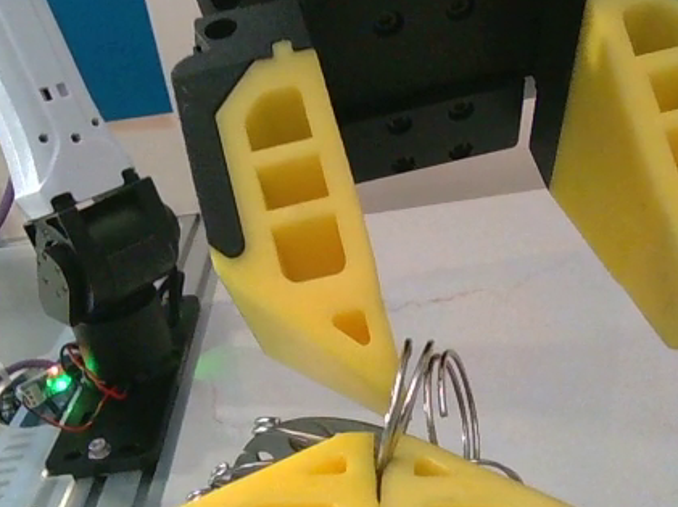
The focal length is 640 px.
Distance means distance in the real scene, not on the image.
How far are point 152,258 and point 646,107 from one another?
0.361m

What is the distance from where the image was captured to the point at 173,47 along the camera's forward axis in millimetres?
675

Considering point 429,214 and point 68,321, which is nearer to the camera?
point 68,321

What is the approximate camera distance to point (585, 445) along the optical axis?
360 millimetres

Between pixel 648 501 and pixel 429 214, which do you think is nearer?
pixel 648 501

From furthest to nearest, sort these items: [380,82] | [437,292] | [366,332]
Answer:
[437,292] > [380,82] > [366,332]

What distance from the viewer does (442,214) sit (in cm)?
67.4

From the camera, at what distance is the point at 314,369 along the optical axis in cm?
10.4

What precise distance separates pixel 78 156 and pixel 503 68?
0.312m

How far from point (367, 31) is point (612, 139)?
0.184 ft

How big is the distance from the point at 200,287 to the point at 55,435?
0.645 ft

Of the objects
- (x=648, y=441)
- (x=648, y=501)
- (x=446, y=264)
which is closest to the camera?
(x=648, y=501)

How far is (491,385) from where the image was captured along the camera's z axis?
41.7 cm

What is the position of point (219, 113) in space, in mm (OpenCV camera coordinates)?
(-20, -23, 106)

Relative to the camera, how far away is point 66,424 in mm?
427

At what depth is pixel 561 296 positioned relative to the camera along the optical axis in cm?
50.0

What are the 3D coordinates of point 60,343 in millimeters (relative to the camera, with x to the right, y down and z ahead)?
(-235, 76, 548)

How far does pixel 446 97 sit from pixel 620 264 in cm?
5.7

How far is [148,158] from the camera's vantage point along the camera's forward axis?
733 mm

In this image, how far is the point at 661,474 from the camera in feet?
1.093

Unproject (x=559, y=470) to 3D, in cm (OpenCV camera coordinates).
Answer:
(12.2, 12.1, 34.6)

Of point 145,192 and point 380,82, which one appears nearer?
point 380,82
